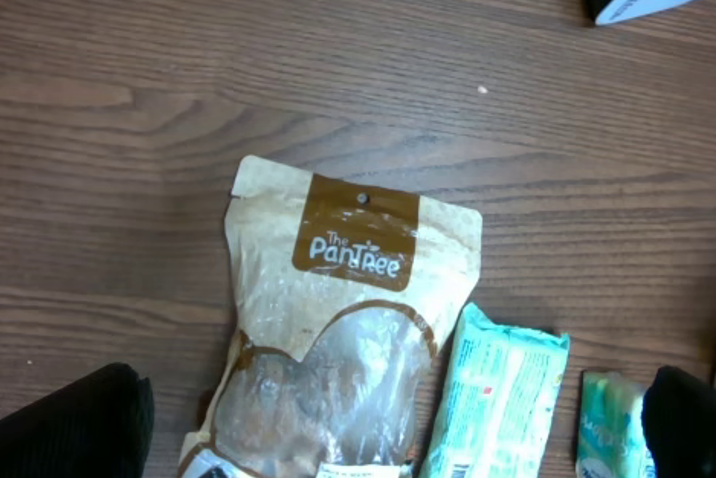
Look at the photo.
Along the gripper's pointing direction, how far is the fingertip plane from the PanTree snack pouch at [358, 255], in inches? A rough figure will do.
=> 7
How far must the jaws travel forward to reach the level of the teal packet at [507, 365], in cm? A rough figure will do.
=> 16
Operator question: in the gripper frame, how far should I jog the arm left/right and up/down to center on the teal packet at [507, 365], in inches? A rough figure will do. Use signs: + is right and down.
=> (+3, +6)
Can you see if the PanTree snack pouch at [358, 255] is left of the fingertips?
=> Yep.
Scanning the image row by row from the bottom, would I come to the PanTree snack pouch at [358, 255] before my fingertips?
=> Nope.
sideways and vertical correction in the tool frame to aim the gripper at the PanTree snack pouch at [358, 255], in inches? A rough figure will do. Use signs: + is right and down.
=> (-1, +3)
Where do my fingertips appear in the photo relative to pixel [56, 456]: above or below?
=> Above.
